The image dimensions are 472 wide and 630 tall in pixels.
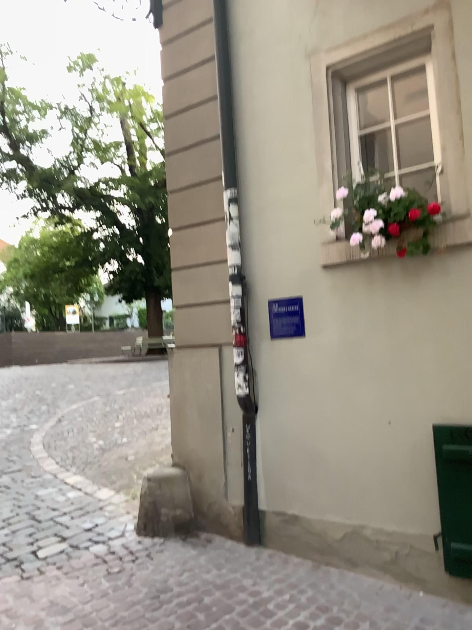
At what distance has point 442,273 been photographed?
305 centimetres

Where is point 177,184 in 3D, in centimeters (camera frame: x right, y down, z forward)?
(-48, -104, 424)

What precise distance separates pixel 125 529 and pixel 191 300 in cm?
179

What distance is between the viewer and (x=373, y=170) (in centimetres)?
354

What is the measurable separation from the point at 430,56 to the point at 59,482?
14.9ft

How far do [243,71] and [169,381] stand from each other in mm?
2421

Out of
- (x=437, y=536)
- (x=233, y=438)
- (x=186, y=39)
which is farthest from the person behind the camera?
(x=186, y=39)

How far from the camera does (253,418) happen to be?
3697 millimetres

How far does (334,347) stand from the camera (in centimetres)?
342

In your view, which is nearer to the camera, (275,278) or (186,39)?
(275,278)

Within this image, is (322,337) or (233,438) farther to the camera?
(233,438)

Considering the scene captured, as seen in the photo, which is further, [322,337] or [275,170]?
[275,170]

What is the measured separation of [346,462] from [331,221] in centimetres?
156

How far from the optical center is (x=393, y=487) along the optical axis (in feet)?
10.4

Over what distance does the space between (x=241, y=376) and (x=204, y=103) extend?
212cm

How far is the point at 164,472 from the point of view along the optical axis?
4.13m

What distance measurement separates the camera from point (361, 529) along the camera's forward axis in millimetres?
3273

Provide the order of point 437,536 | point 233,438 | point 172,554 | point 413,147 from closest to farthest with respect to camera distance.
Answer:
point 437,536 < point 413,147 < point 172,554 < point 233,438

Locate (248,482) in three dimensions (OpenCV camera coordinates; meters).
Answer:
(0.08, 1.20, 3.74)

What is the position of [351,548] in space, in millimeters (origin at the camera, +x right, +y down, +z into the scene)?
(718, 1476, 3291)

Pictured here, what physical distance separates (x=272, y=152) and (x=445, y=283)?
5.00ft

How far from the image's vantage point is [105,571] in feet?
10.9

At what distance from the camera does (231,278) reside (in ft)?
12.5
